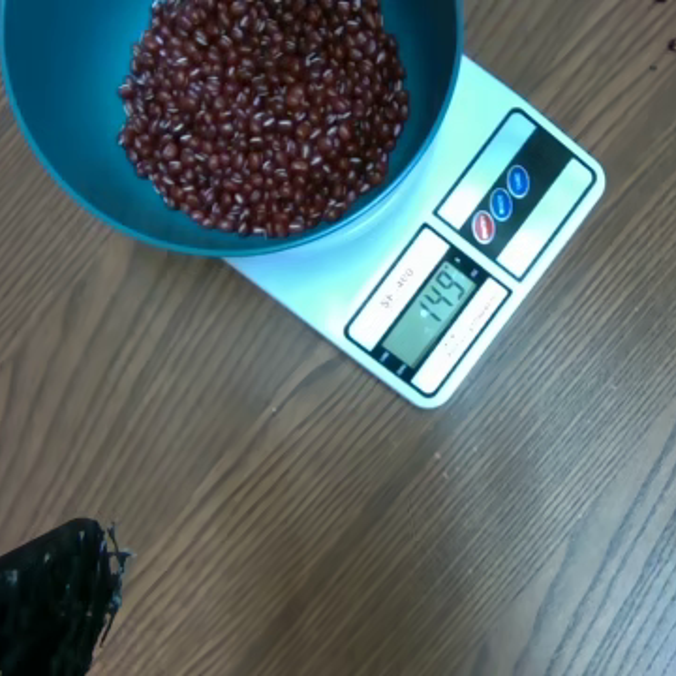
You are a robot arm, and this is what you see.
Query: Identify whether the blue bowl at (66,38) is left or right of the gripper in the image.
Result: left
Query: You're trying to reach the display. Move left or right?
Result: right
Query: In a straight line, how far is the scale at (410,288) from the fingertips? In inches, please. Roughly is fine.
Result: 8
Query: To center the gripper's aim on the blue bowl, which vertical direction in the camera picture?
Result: up
